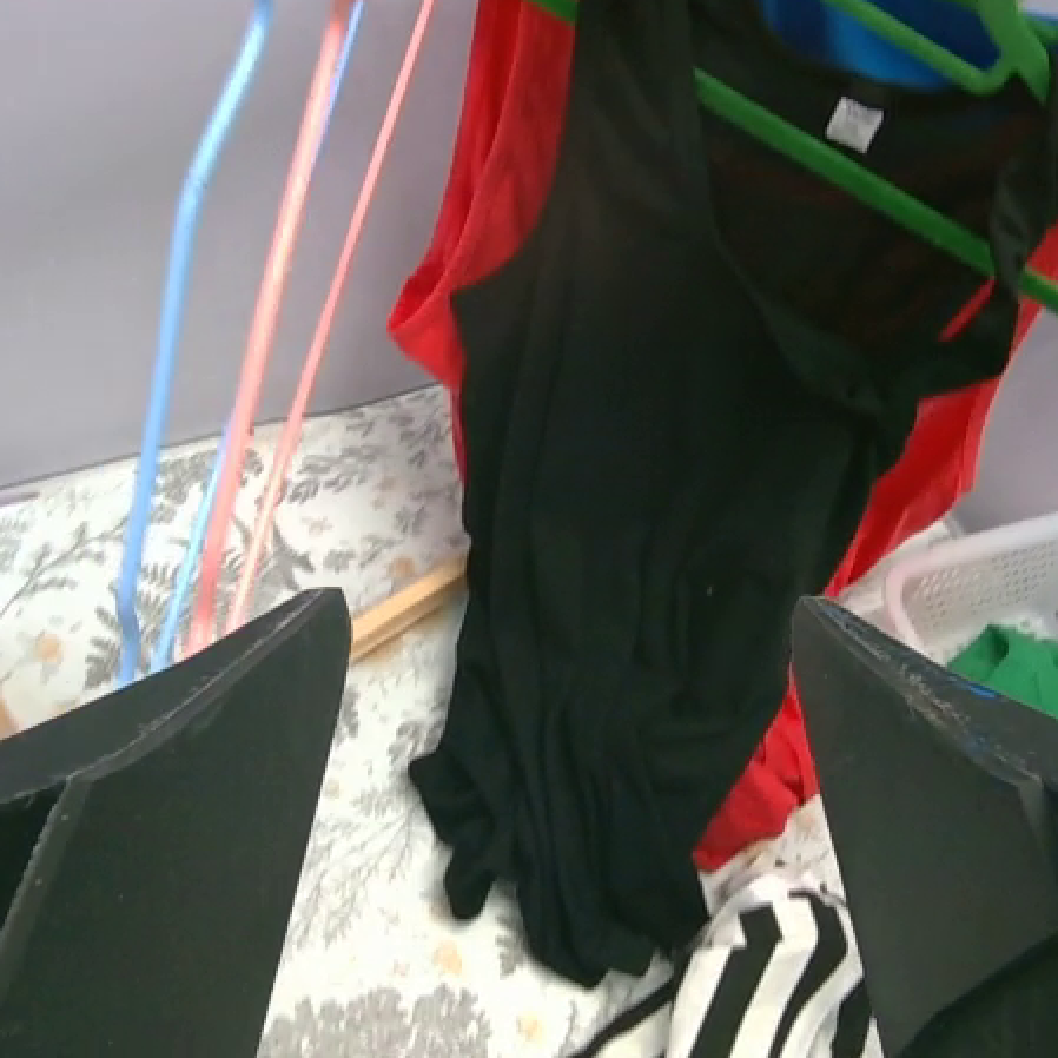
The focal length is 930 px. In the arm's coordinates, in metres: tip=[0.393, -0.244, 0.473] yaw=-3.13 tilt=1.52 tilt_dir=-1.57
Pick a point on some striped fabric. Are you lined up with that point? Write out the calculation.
Striped fabric: pixel (769, 986)
Spot straight below the gripper: (342, 1009)
Error right in the picture: about 0.210 m
Error up in the picture: about 0.009 m
Picture right, in the arm's axes = (cos(yaw), sin(yaw)) = (cos(-3.13), sin(-3.13)) = (-1.000, -0.012)
Picture up, in the arm's axes = (-sin(yaw), cos(yaw)) = (0.012, -1.000)
Move = error right * picture right + error up * picture up = 0.210 * (-1.000, -0.012) + 0.009 * (0.012, -1.000) = (-0.210, -0.012) m
Target = tip + move = (0.393, -0.244) + (-0.210, -0.012) = (0.183, -0.256) m
Length of the move = sqrt((-0.210)^2 + (-0.012)^2) = 0.210 m
Lined up (within 0.02 m)? 0.210 >= 0.02, so no
